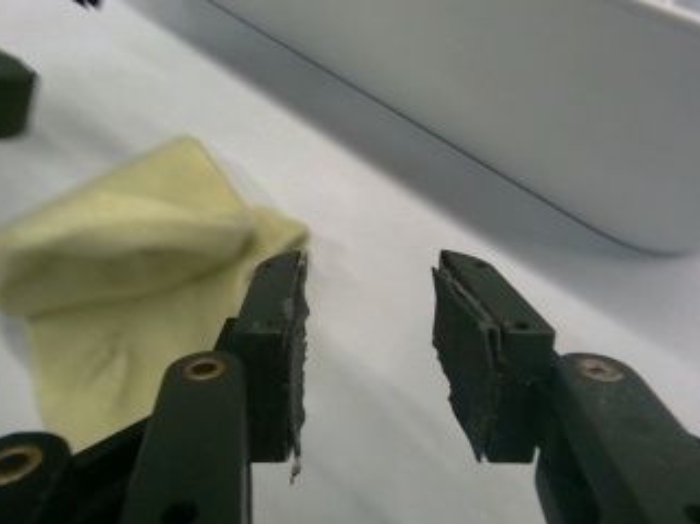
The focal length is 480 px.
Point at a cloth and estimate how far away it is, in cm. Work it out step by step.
Position in the image: (119, 268)
Endpoints: (32, 342), (283, 217)
Apparent span = √((283 − 32)² + (342 − 217)²) = 280 px
True span ≈ 9.0 cm
Depth = focal length × true span ÷ apparent span = 480 × 9.0 ÷ 280 = 15.4 cm
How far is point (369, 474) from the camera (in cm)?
13.1
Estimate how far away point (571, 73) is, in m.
0.130
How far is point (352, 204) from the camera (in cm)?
18.0
